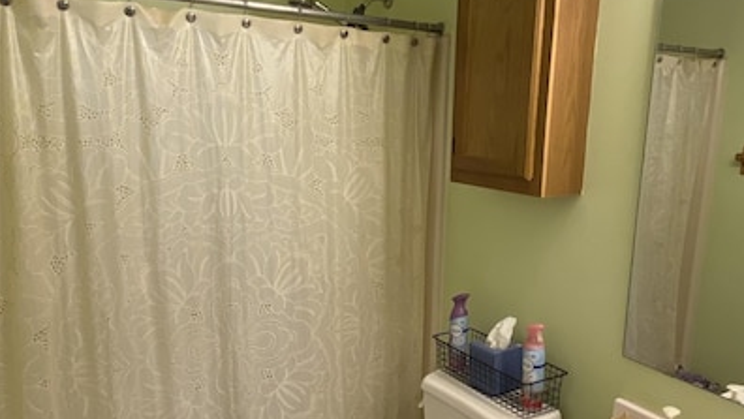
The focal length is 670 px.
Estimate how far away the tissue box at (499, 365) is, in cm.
179.9
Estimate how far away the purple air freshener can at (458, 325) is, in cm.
193.5
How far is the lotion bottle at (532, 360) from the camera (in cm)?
175.0
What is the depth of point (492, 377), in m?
1.788
